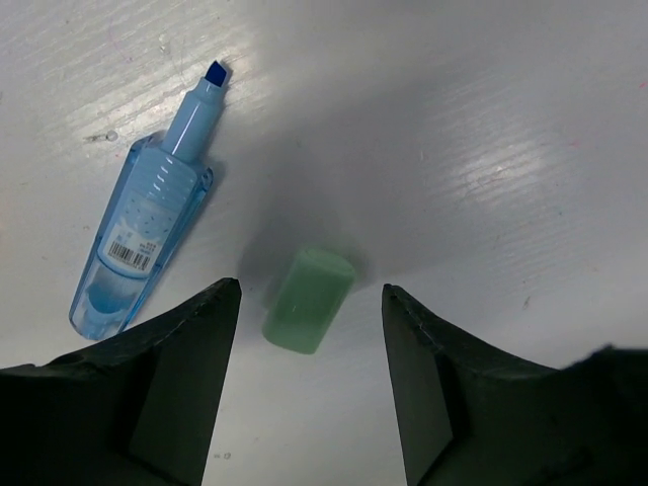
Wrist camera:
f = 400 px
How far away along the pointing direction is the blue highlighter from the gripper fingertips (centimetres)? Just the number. 1.2
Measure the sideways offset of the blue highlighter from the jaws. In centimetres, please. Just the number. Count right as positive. -4.5
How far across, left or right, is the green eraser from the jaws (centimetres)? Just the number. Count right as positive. 0.4
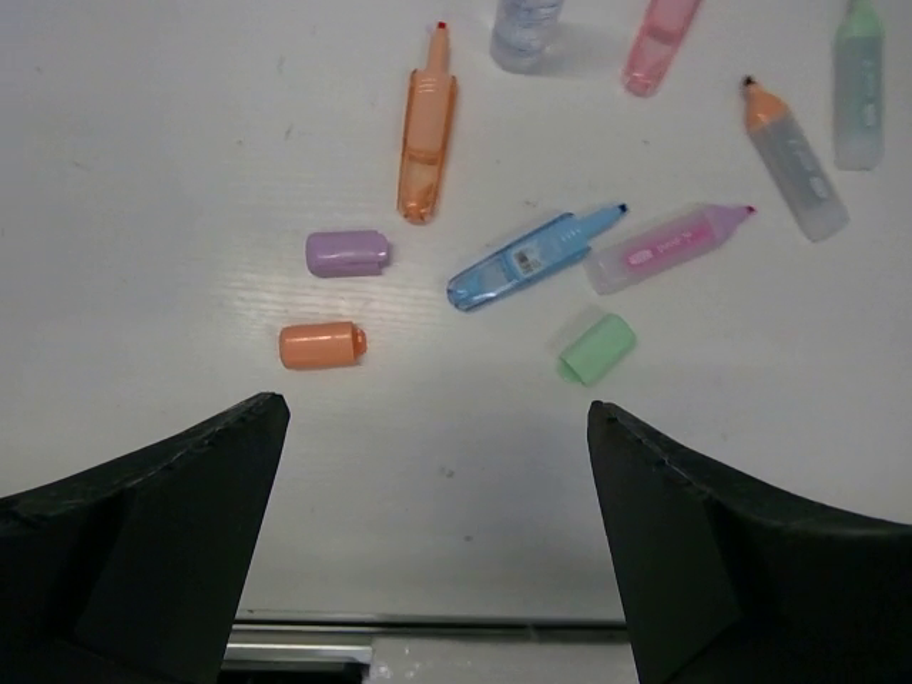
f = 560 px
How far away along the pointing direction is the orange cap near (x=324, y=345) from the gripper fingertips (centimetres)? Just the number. 10.8
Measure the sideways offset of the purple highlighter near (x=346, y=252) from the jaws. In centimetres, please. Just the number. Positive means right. -5.4
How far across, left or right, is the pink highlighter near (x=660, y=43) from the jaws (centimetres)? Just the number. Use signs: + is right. 12.1
